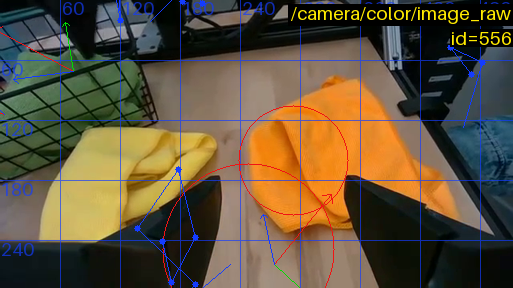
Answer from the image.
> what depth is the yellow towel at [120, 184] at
roughly 27.5 cm
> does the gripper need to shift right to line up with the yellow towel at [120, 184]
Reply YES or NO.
NO
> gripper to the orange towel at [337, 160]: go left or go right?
right
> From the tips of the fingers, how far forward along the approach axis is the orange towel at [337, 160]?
roughly 16.8 cm
